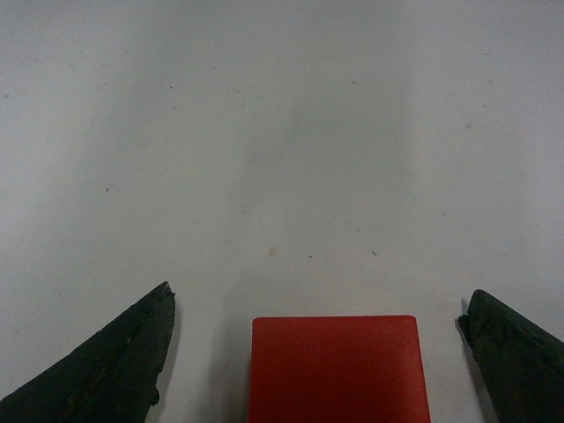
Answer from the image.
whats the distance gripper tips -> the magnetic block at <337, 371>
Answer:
Approximately 2.8 cm.
